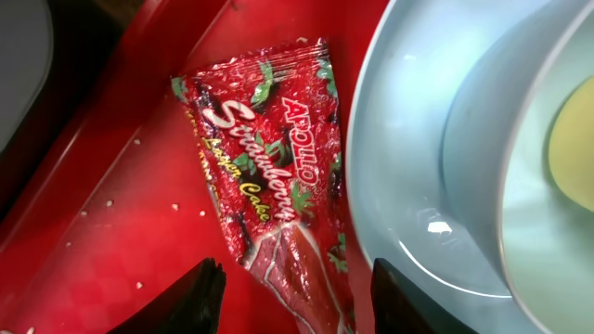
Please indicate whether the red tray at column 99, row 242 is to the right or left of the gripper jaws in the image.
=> left
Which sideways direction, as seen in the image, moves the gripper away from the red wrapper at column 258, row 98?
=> right
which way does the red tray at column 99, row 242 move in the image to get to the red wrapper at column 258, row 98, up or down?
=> up
